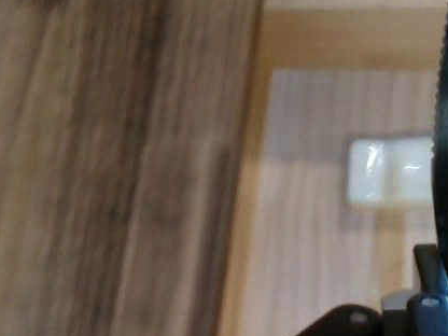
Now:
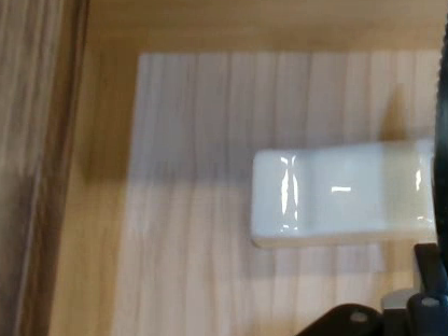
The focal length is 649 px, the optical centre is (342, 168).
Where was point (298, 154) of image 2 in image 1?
[382, 143]
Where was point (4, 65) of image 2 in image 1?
[211, 78]
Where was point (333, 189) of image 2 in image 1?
[406, 167]
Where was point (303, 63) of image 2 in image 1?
[389, 79]
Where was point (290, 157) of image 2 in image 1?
[375, 145]
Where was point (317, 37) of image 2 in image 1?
[398, 60]
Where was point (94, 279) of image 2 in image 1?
[237, 226]
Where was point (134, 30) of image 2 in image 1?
[271, 54]
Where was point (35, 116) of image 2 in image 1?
[231, 110]
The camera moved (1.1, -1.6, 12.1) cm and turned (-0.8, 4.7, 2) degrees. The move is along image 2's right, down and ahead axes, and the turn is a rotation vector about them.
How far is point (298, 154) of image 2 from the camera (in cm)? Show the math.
In image 1: (382, 143)
Lens distortion: small
Corrected for the turn = (382, 143) rotated by (0.8, -4.7, -2) degrees = (328, 134)
Disparity in x = 328 − 298 = 30 px
Pixels from centre = 328 − 342 = -14 px
Depth = (focal length × move right − pixels from centre × move ahead) ÷ disparity = (649 × 1.1 − (-14) × 12.1) ÷ 30 = (713.9 − (-169.4)) ÷ 30 = 883.3 ÷ 30 = 29.4 cm
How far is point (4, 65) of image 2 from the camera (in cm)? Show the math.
In image 1: (211, 78)
Lens distortion: too large to triangulate
Depth ≈ 21.2 cm
